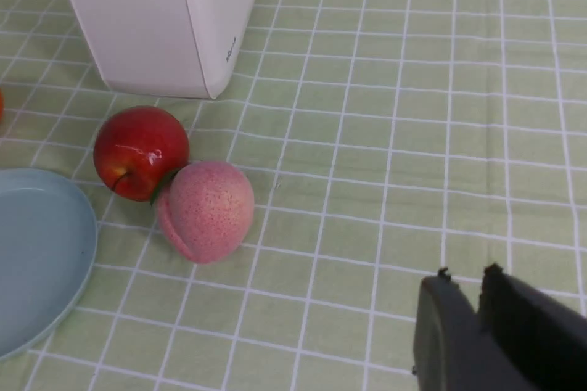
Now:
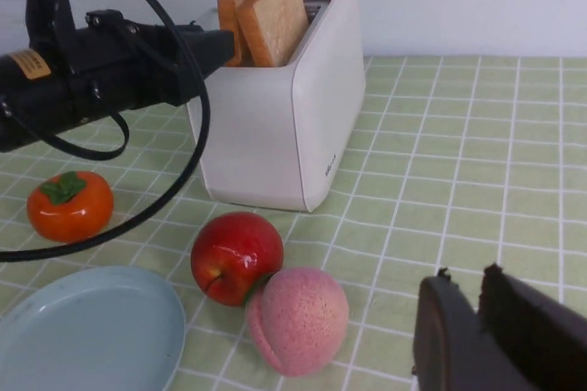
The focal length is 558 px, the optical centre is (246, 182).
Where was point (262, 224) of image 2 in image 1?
[164, 118]
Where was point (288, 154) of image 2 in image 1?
[186, 42]
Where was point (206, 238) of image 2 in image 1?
[108, 138]
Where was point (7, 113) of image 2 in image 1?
moved
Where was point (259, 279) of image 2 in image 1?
[165, 176]
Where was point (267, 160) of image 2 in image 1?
[165, 48]
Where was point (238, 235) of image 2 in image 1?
[140, 132]
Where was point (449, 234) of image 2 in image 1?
[347, 113]
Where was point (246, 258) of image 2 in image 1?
[151, 155]
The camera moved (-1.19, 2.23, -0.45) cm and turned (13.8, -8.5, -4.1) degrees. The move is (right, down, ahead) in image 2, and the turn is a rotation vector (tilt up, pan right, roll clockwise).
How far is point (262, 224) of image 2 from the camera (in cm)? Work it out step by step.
In image 1: (164, 118)
Lens distortion: small
Without the rotation = (164, 118) rotated by (-13.8, 8.5, 4.1) degrees = (248, 250)
Disparity in y = 250 - 224 = 26 px
Pixels from centre = 250 - 182 = 68 px
Depth = (focal length × move down - pixels from centre × move ahead) / disparity = (558 × 2.23 - 68 × (-0.45)) / 26 = (1244.34 - (-30.6)) / 26 = 1274.94 / 26 = 49.0 cm
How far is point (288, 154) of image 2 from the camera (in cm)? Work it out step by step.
In image 1: (186, 42)
Lens distortion: small
Without the rotation = (186, 42) rotated by (-13.8, 8.5, 4.1) degrees = (275, 179)
Disparity in y = 179 - 154 = 25 px
Pixels from centre = 179 - 182 = -3 px
Depth = (focal length × move down - pixels from centre × move ahead) / disparity = (558 × 2.23 - (-3) × (-0.45)) / 25 = (1244.34 - 1.35) / 25 = 1242.99 / 25 = 49.7 cm
